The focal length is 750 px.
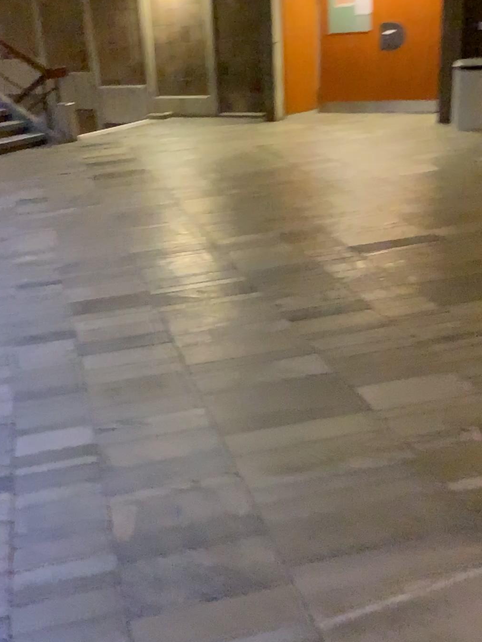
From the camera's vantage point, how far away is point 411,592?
1970 millimetres

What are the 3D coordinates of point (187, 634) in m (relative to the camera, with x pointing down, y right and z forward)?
(0.79, -0.13, 1.87)

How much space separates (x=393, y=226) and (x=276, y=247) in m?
0.80

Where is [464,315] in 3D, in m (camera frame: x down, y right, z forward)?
(-0.03, 1.06, 3.64)

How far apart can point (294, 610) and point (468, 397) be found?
1.31 meters

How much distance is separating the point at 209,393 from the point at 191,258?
183cm

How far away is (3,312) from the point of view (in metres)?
4.11

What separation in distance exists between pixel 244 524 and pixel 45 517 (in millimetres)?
634

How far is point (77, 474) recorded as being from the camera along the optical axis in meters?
2.55

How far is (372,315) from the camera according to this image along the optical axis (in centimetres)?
373

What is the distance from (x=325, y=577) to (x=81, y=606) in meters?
0.66

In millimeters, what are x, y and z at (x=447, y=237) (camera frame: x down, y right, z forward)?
(-515, 1267, 4724)

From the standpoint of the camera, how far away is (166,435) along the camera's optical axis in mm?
2770

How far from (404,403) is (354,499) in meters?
0.65

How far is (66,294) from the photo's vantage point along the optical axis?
14.2 feet

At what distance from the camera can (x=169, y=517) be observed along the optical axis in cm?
232

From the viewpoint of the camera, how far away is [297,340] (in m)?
3.51

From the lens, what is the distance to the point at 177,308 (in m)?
3.98
